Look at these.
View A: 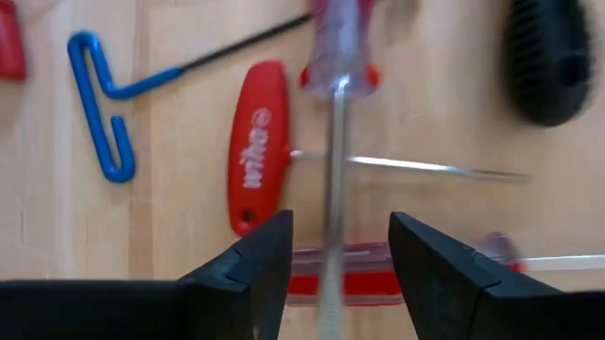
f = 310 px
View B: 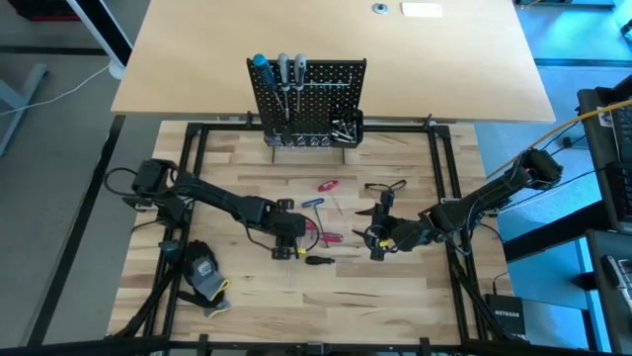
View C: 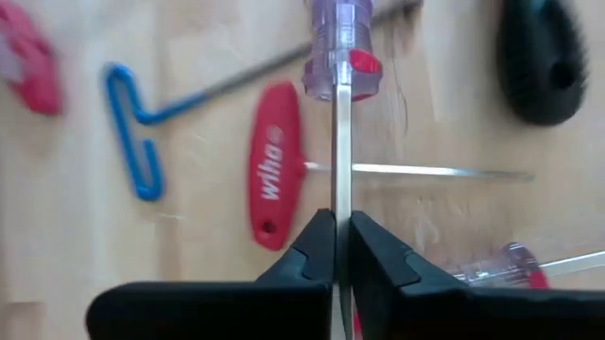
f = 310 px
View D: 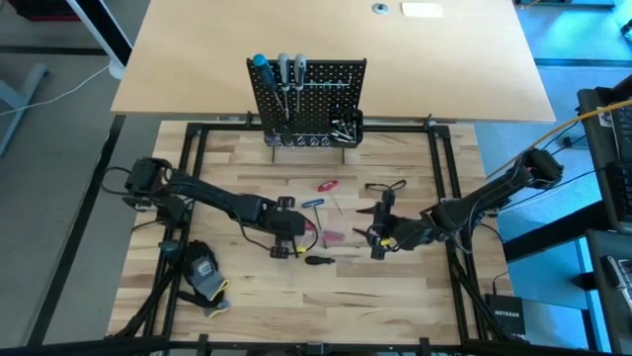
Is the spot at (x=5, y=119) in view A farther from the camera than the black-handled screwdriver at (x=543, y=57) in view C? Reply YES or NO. YES
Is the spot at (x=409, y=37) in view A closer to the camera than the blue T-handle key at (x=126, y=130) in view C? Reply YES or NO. YES
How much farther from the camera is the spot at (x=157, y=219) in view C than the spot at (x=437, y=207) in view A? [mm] 34
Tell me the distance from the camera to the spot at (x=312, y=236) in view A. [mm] 137
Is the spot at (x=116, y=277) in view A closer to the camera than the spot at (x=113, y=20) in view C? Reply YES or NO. YES
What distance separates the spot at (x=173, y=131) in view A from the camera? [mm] 147
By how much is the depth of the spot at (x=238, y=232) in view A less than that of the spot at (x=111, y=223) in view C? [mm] 41
